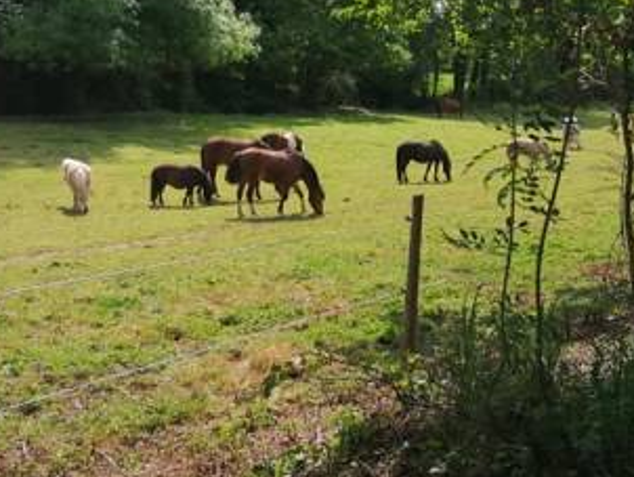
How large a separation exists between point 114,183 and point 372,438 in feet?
65.6

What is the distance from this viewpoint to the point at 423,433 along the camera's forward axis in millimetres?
3994

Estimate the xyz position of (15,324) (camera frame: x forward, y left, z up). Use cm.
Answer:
(962, 338, -96)

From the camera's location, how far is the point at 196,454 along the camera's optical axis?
18.8 ft

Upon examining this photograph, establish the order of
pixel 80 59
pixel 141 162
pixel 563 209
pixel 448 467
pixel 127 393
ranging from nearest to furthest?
pixel 448 467 < pixel 127 393 < pixel 563 209 < pixel 141 162 < pixel 80 59

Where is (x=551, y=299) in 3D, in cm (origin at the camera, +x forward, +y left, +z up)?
(983, -274, -71)

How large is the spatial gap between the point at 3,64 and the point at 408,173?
20.4 meters

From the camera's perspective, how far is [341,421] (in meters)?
5.24

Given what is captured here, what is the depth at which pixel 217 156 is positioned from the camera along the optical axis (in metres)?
24.0

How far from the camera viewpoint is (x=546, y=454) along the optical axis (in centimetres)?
316

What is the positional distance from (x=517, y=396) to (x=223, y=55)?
119ft

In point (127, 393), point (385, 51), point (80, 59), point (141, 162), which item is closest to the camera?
point (127, 393)

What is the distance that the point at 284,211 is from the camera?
19.6 metres

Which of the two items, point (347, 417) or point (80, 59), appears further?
point (80, 59)

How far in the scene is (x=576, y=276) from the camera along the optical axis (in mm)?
11441

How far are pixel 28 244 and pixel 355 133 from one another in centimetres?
2536

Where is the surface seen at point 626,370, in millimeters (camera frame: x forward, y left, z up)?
(3894, -1438, -612)

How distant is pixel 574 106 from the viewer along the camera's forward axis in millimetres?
5286

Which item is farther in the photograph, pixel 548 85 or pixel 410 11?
pixel 410 11

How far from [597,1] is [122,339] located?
582cm

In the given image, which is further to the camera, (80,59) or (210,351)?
(80,59)

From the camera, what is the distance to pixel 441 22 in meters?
13.6

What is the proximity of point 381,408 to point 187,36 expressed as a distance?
34.0 metres
